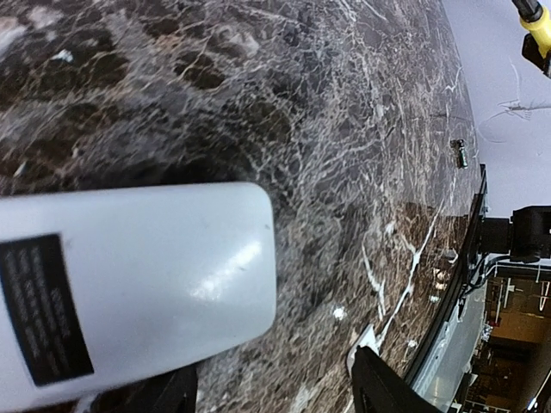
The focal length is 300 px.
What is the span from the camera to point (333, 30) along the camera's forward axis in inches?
5.87

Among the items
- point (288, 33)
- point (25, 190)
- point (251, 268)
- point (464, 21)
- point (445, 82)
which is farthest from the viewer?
point (464, 21)

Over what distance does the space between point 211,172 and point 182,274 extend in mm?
40

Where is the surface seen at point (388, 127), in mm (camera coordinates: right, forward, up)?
(84, 191, 56)

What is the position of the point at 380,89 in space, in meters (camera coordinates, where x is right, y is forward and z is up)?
(0.078, 0.185, 0.083)

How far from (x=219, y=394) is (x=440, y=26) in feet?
1.664

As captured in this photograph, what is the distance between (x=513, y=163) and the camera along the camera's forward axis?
1.618 ft

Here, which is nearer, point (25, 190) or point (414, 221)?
point (25, 190)

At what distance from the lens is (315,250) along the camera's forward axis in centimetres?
14.0

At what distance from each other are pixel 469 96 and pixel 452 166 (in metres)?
0.306

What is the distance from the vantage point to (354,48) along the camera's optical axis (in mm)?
163

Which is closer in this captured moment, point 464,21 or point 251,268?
point 251,268

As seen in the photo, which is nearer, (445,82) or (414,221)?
(414,221)

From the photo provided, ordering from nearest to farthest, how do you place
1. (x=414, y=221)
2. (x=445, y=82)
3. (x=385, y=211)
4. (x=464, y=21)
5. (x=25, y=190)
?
1. (x=25, y=190)
2. (x=385, y=211)
3. (x=414, y=221)
4. (x=445, y=82)
5. (x=464, y=21)

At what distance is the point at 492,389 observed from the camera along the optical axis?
103.05 inches

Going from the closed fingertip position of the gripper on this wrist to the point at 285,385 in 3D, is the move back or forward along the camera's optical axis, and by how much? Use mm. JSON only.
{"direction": "forward", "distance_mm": 38}

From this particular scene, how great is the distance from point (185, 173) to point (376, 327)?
0.172 metres

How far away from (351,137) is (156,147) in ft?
0.364

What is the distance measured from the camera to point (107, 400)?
0.244 ft

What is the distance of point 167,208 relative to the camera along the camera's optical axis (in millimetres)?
74

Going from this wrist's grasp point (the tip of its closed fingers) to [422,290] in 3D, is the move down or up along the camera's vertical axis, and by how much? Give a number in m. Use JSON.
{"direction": "down", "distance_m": 0.026}

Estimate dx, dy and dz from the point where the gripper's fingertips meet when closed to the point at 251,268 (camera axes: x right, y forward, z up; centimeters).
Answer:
(-0.8, -0.1, 3.5)

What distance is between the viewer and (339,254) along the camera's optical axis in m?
0.154

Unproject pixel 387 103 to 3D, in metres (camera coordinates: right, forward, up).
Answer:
(0.086, 0.192, 0.075)

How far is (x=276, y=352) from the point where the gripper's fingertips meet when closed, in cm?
3.6

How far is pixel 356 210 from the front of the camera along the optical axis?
16.4cm

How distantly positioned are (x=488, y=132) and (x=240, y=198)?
2.188ft
